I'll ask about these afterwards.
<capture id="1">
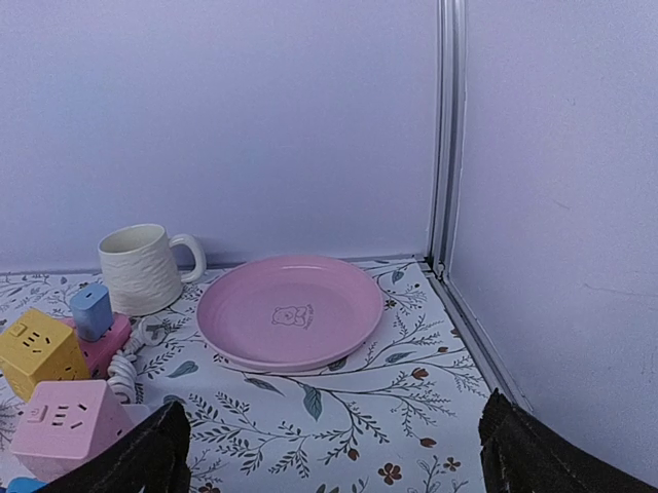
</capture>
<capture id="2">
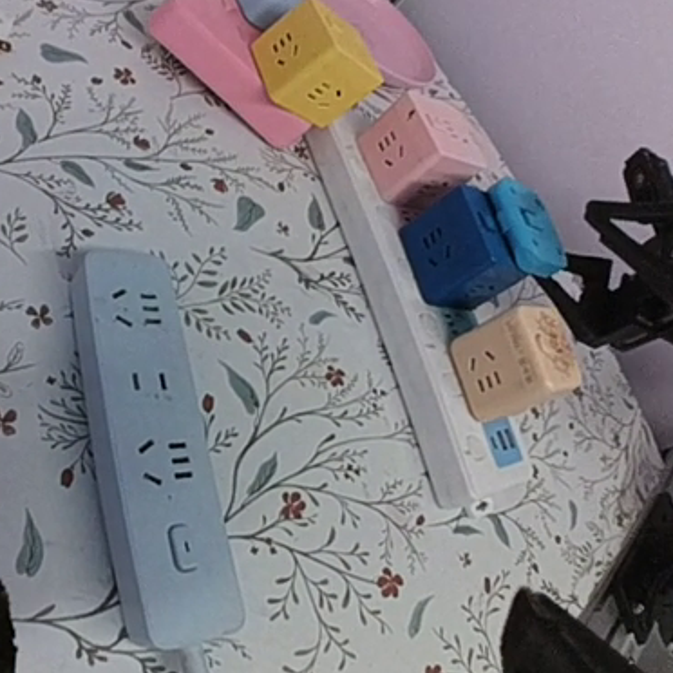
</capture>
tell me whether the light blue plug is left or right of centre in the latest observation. right
